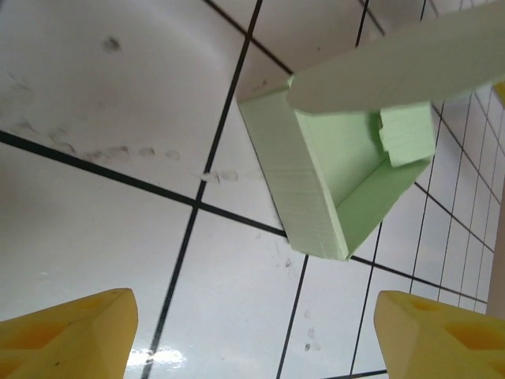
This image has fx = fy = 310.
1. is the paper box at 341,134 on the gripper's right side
Yes.
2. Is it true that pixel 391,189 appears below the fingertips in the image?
No.
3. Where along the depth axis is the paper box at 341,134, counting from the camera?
0.239 m.
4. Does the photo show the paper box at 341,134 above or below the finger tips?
Above.
